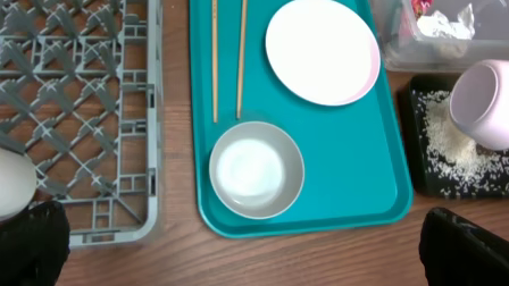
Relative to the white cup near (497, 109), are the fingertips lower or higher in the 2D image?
lower
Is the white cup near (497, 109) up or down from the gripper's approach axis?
down
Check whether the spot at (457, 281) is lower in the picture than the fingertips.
yes
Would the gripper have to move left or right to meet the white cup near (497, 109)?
right
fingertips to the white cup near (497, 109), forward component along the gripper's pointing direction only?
303 mm
